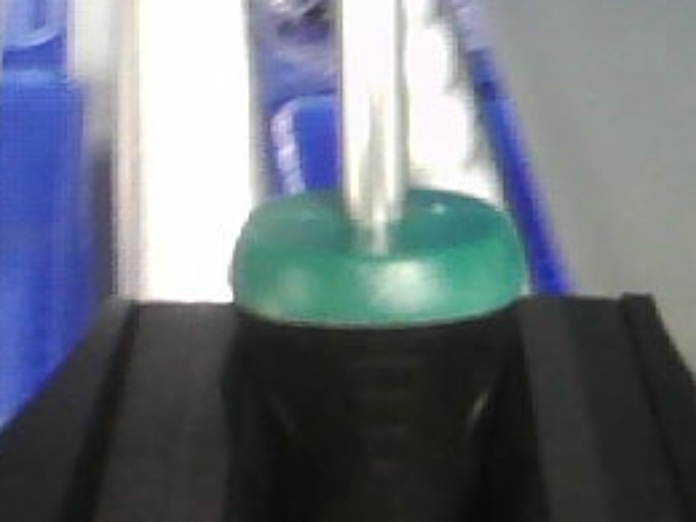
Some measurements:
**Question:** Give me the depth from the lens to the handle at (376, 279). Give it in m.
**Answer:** 0.104 m from the camera.

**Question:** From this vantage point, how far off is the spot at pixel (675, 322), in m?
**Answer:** I'd say 0.381 m.

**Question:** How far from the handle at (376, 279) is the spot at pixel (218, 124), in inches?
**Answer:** approx 11.3 in

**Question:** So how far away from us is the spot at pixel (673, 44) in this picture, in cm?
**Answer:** Approximately 46.7 cm.

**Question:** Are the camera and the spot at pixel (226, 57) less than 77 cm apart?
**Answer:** yes

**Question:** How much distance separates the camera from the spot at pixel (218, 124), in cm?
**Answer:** 38.5 cm or so.

